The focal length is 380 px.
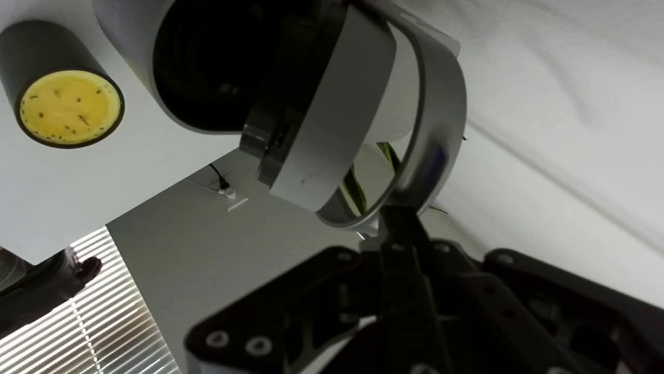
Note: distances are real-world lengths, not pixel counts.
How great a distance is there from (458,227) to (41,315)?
3.605ft

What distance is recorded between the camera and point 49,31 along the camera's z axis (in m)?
0.379

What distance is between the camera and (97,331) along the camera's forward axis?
1.019 metres

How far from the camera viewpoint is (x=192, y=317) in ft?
3.273

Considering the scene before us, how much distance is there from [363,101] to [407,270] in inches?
3.79

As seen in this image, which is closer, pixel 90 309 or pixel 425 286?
pixel 425 286

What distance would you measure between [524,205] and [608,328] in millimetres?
787

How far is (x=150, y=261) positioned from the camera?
3.448 feet

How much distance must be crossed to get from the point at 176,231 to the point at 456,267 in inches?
42.67

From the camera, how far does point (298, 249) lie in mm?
1073

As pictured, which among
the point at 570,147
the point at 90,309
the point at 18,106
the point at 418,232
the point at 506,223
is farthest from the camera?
the point at 90,309

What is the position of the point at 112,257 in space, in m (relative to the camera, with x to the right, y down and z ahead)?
(-0.629, 0.197, 1.094)

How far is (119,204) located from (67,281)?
1.728 ft

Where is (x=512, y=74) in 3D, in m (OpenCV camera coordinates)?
(0.304, -0.192, 0.640)

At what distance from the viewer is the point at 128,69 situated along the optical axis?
479 mm

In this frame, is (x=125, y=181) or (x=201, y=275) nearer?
(x=125, y=181)

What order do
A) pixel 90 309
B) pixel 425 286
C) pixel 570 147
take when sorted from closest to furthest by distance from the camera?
pixel 425 286, pixel 570 147, pixel 90 309

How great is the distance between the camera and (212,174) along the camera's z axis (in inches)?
45.15

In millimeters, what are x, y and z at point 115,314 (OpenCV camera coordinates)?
(-587, 340, 1035)

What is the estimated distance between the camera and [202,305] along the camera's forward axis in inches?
39.73

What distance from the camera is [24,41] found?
1.192 ft

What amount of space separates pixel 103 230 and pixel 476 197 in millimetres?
1052

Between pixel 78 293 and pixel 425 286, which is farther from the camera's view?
pixel 78 293
